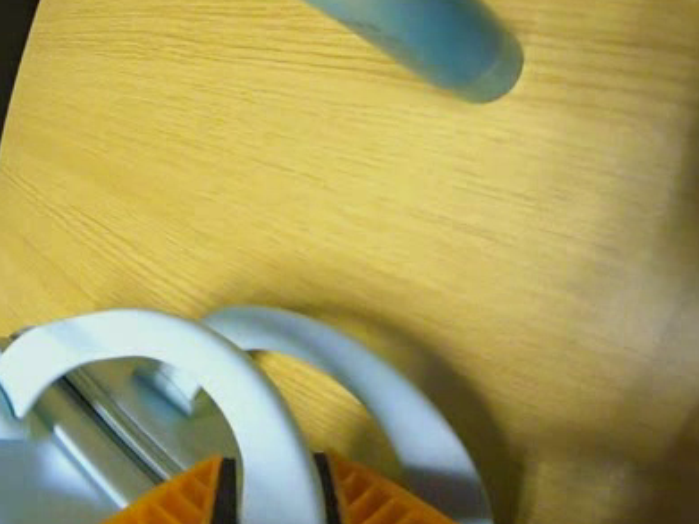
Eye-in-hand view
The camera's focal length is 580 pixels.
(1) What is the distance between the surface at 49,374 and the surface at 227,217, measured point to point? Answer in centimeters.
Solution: about 12.6 centimeters
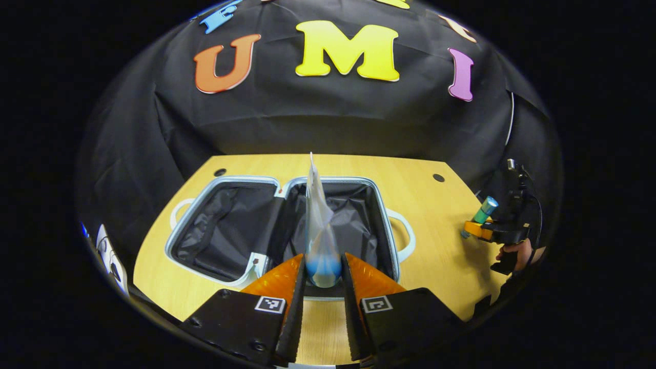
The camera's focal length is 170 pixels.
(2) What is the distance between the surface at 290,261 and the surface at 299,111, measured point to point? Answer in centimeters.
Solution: about 52.0 centimeters
